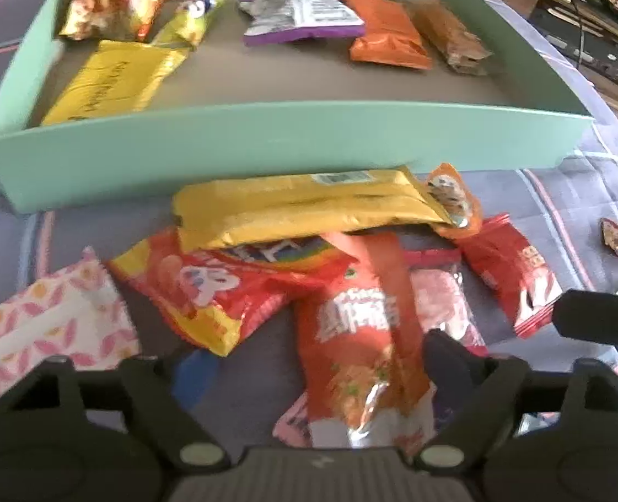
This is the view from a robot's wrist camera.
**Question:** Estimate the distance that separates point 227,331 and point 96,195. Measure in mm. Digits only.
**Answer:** 108

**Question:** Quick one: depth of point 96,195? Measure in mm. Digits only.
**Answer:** 193

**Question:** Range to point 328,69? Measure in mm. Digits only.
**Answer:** 286

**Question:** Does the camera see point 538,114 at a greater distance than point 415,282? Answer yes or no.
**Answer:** yes

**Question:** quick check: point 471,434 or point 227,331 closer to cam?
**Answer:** point 471,434

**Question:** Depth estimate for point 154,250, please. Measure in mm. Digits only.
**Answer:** 169

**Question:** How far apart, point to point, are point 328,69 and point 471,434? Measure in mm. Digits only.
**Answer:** 279

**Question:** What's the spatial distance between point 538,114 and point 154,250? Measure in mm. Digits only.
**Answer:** 236

